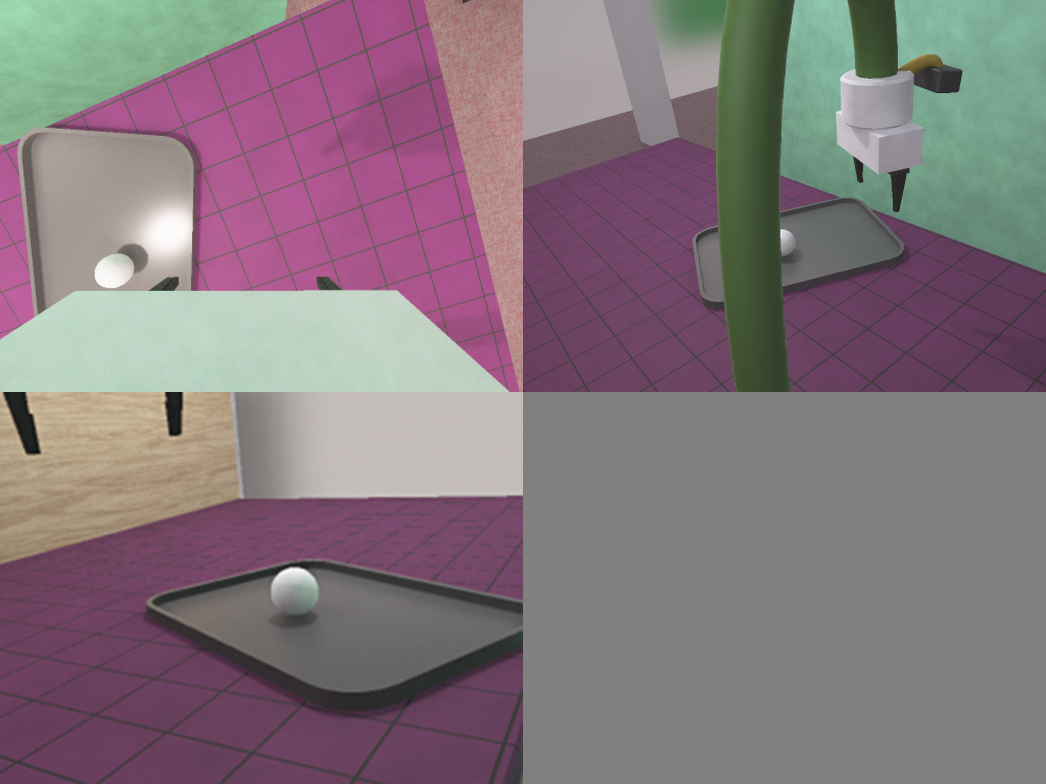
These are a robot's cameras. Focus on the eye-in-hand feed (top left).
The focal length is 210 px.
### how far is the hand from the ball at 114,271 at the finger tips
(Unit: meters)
I'd put it at 0.230 m.

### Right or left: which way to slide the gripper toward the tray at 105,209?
Should be left.

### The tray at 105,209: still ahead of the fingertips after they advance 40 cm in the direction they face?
No.

